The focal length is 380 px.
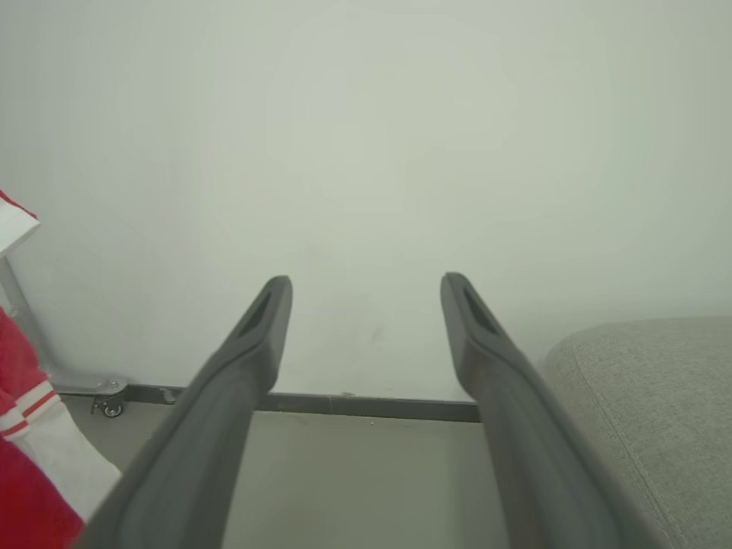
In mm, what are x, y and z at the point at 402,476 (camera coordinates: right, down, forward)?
(66, 353, 643)

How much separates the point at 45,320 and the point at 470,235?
0.905m

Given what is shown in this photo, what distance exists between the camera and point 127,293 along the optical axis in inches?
28.74

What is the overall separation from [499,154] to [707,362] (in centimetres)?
34.3

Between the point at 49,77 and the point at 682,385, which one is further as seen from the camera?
the point at 49,77

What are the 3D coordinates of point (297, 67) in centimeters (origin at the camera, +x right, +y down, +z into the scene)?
(-9.3, -28.5, 53.6)

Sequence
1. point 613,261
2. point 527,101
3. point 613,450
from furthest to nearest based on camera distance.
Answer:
1. point 613,261
2. point 527,101
3. point 613,450

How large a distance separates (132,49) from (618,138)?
2.269 ft

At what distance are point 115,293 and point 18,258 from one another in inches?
8.79

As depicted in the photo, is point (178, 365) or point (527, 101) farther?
point (178, 365)

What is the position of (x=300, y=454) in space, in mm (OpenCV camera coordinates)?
(-123, 340, 690)

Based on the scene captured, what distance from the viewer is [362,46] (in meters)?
0.514

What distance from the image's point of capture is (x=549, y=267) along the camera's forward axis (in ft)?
1.953

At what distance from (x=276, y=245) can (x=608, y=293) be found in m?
0.536

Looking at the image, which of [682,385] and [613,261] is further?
[613,261]

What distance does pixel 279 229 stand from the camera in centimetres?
63.4

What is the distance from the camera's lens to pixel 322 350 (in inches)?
28.43

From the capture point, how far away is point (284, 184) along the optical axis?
602mm

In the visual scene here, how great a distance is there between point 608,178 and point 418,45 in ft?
1.012

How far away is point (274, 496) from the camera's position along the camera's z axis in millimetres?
614

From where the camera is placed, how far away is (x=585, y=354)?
14.70 inches

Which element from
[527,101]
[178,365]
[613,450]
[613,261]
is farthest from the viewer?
[178,365]

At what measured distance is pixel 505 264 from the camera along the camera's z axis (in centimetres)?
60.3
